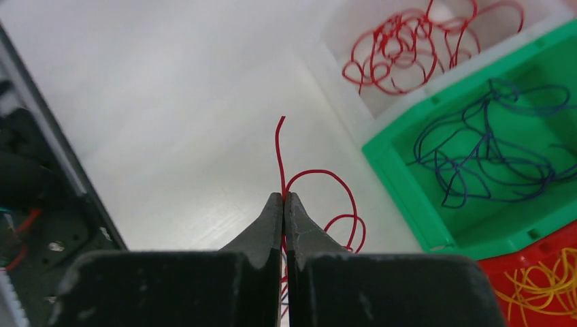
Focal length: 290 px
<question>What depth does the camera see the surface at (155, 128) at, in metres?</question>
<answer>0.336 metres</answer>
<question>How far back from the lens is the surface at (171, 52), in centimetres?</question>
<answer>35.4 centimetres</answer>
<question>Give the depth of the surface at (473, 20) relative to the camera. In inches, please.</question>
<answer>11.2 inches</answer>
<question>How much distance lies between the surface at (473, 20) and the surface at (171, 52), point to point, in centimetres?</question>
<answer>33.1 centimetres</answer>
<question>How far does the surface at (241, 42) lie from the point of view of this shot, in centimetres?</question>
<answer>34.4 centimetres</answer>
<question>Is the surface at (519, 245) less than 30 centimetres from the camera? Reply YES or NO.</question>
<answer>YES</answer>
